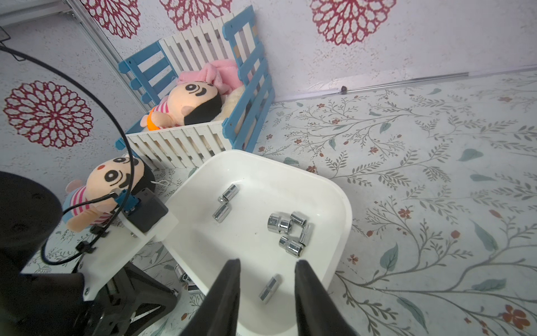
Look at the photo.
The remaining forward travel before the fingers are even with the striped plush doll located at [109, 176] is 23.3 centimeters.
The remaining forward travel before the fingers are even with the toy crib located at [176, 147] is 31.8 centimeters.
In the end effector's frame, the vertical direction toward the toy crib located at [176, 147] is down.
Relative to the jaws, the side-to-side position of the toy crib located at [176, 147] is 19.8 centimeters to the left.
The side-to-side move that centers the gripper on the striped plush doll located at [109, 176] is 28.9 centimeters to the left.
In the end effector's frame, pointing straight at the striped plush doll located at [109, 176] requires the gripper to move down.
